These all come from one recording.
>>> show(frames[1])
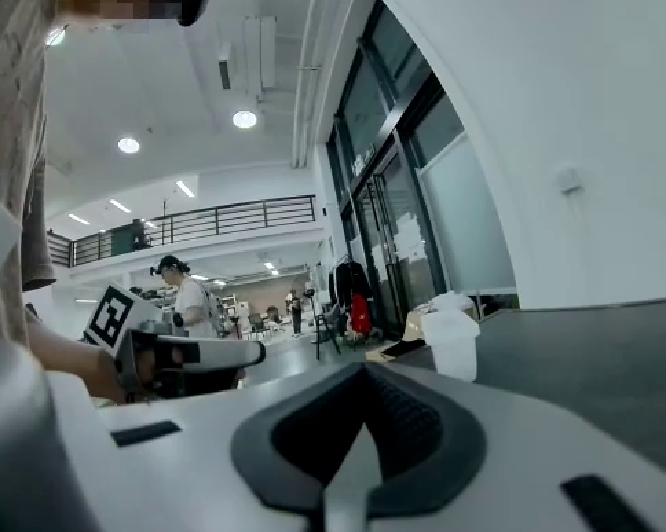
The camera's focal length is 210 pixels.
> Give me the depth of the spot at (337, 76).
2.92 m
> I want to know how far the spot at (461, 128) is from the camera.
1.27 m
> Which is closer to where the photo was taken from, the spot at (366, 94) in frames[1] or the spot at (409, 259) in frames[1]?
the spot at (409, 259) in frames[1]
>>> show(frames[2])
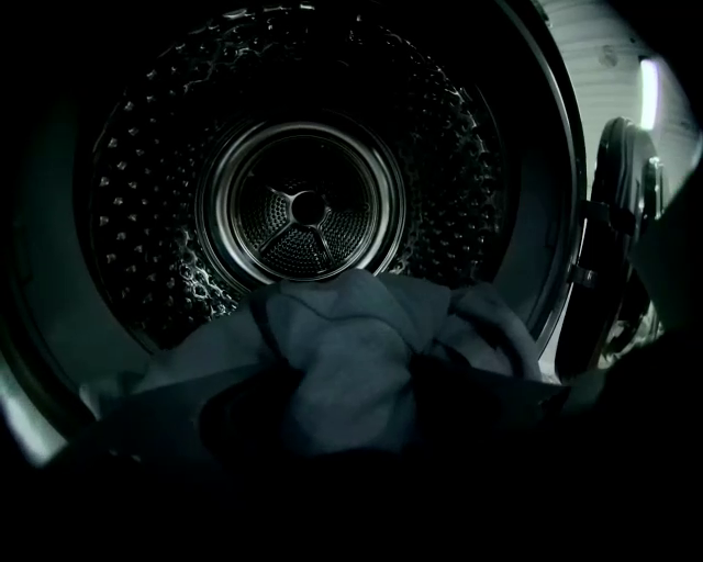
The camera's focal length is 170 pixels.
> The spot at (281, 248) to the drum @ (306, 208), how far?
0.14 m
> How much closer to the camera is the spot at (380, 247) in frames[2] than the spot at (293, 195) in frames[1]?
4.95 m
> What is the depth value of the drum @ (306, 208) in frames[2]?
0.43 m
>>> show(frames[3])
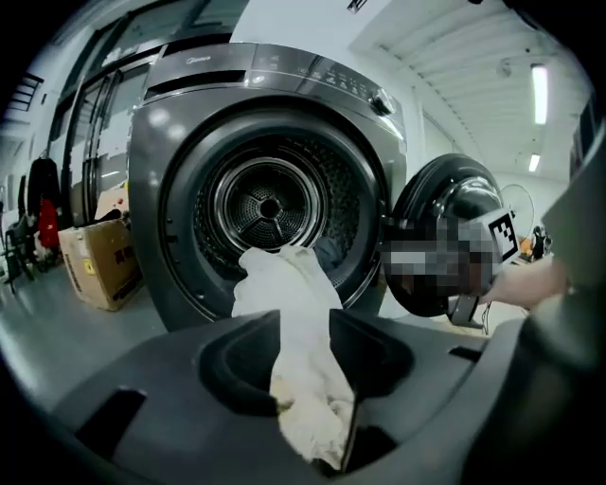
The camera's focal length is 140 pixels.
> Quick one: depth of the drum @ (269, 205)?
0.67 m
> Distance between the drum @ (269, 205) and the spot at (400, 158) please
0.56 m
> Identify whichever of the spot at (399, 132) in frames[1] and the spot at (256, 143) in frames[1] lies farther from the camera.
the spot at (256, 143) in frames[1]
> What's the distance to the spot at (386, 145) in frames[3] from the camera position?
0.26 m
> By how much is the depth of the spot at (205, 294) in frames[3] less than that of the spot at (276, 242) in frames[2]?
0.21 m
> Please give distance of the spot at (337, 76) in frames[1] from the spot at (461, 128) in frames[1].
2.99 m
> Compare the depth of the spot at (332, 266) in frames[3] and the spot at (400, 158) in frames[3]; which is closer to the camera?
the spot at (400, 158) in frames[3]
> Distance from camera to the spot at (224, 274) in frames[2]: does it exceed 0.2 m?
yes
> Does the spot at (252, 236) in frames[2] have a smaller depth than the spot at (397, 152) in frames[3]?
no
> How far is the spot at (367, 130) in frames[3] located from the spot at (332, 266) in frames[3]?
0.35 m
